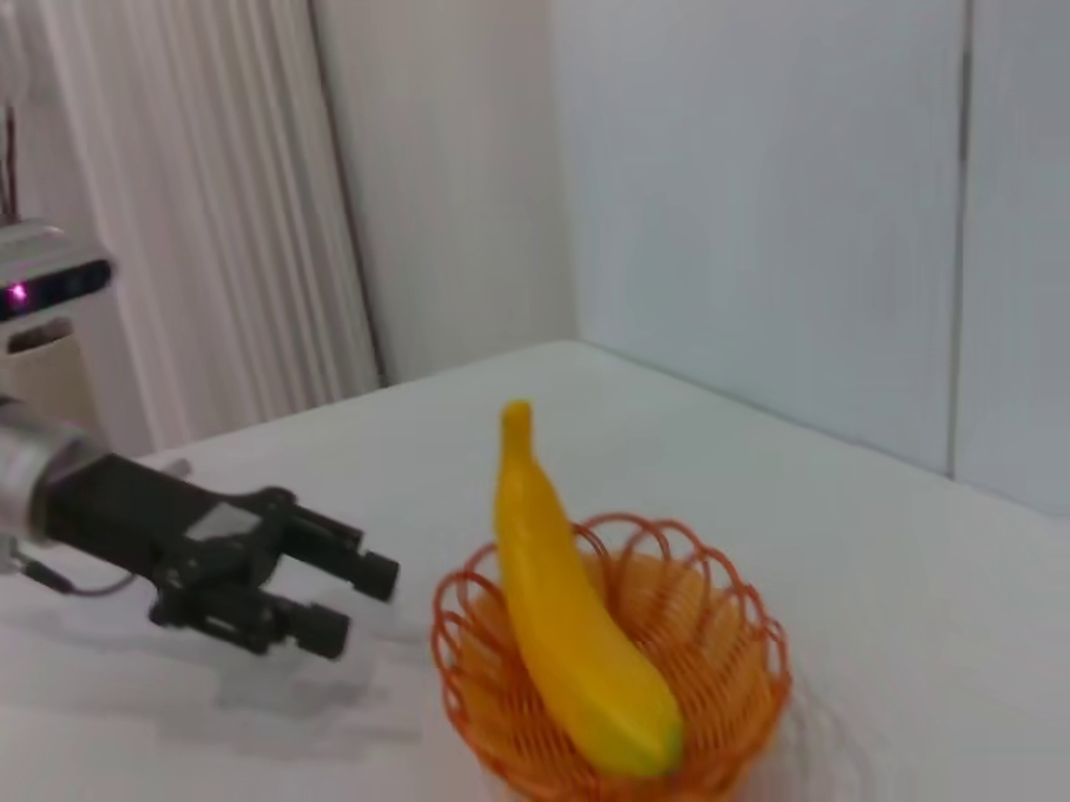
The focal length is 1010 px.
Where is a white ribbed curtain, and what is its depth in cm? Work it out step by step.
Location: (199, 216)
Opposite edges: (97, 225), (334, 166)
Size in the image = sqrt((334 - 97)^2 + (225 - 166)^2) = 244 px
Physical size: about 35.1 cm
Distance from the camera = focal length * physical size / size in the image = 1010 * 35.1 / 244 = 145.3 cm
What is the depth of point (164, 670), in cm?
47.5
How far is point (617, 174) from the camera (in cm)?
77.3
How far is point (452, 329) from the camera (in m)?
1.324
